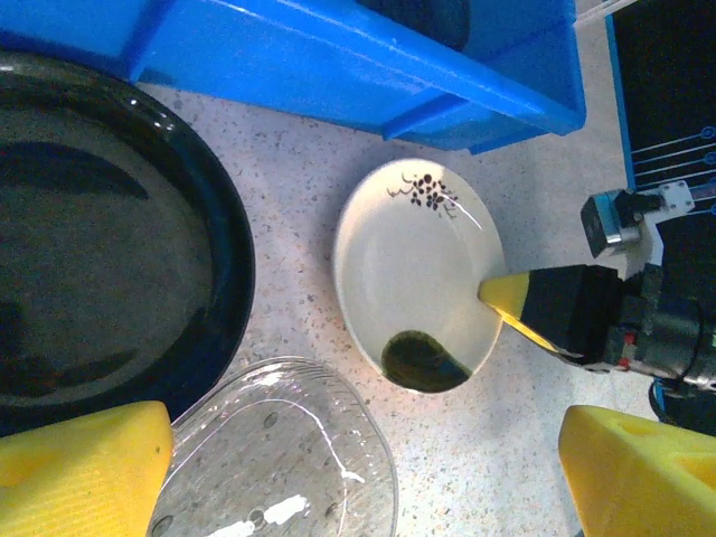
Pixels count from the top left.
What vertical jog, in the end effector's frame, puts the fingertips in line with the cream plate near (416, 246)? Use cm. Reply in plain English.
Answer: For the arm to point straight at the cream plate near (416, 246), its up/down shift in the end effector's frame is 5.2 cm down.
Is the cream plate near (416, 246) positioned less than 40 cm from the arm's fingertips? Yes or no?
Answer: yes
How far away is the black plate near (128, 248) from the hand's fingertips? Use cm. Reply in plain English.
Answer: The black plate near (128, 248) is located 13.7 cm from the end effector's fingertips.
